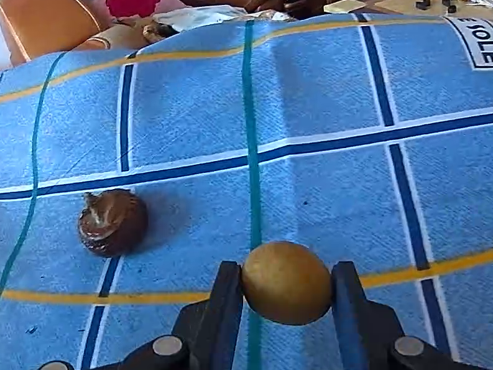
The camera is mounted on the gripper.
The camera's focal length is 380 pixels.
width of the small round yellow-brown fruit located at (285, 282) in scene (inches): 1.0
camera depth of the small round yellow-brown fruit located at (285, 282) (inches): 4.1
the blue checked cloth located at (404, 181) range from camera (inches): 7.5
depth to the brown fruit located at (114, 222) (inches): 7.2
